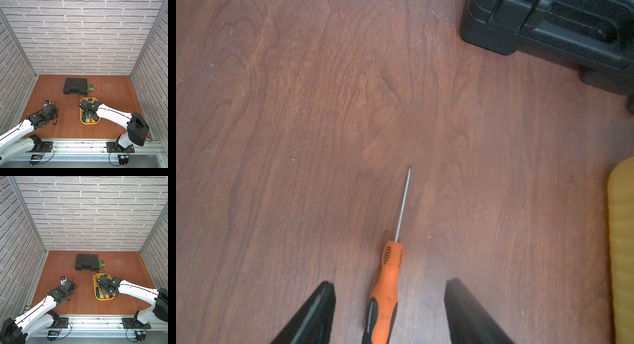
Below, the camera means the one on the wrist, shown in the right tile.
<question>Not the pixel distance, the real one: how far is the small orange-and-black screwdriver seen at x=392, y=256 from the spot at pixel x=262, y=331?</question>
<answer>12.5 cm</answer>
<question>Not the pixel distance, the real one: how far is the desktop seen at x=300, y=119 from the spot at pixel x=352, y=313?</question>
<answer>18.2 cm</answer>
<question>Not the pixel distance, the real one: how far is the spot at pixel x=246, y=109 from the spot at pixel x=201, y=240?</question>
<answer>12.3 cm</answer>
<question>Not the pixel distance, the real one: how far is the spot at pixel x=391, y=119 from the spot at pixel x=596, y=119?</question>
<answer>24.9 cm</answer>
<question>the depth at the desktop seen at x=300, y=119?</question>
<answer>19.3 cm</answer>
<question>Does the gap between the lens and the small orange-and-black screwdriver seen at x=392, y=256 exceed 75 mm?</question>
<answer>yes</answer>
